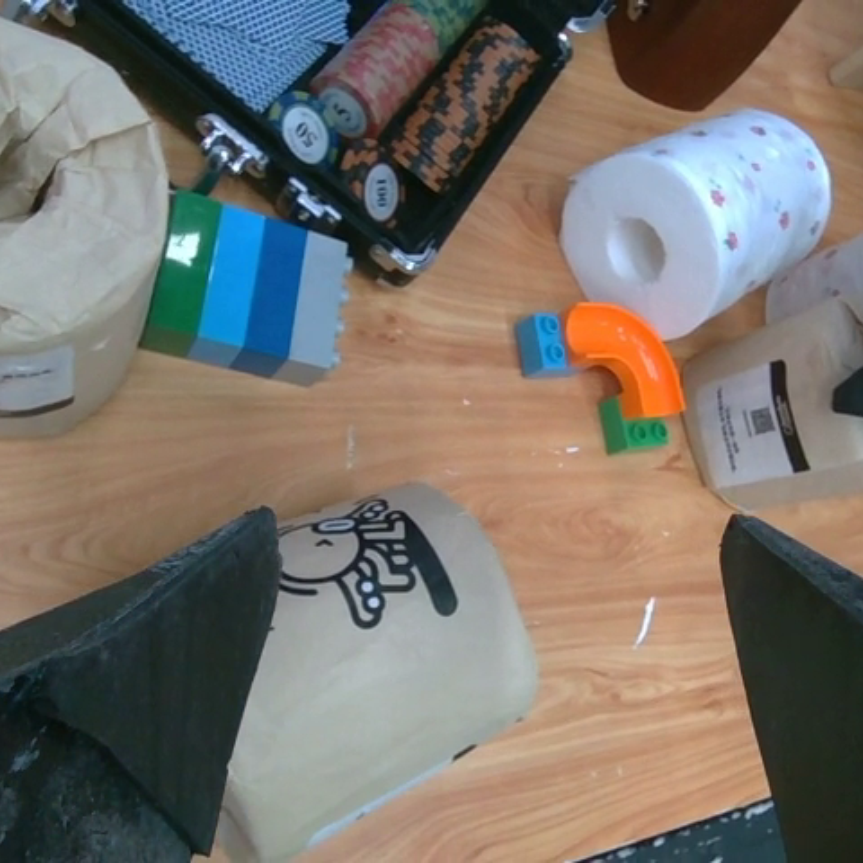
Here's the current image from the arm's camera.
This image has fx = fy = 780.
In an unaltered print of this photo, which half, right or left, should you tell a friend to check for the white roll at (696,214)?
right
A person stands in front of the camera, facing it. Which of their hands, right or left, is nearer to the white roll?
left
